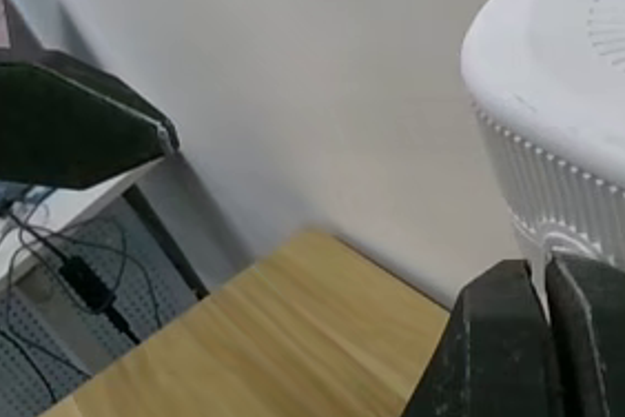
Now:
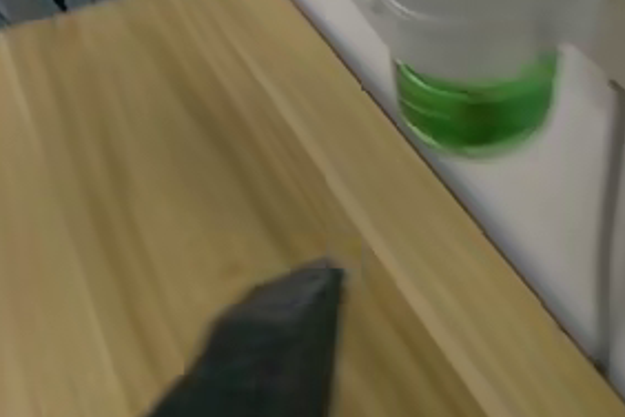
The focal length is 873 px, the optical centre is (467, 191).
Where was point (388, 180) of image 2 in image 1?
out of view
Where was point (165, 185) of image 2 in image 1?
out of view
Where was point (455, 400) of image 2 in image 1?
out of view
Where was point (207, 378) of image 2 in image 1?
on the gripper
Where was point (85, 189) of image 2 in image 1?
out of view
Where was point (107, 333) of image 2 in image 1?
out of view
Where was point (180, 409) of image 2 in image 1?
on the gripper
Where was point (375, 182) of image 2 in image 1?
out of view
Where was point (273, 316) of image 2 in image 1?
on the gripper
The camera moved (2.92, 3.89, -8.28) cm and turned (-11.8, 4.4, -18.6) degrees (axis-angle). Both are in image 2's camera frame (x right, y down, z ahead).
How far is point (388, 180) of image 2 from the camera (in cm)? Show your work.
Same point in image 1: out of view, so can't triangulate
Estimated depth ≈ 47.1 cm
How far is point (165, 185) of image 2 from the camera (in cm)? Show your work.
Same point in image 1: out of view, so can't triangulate
Estimated depth ≈ 48.1 cm
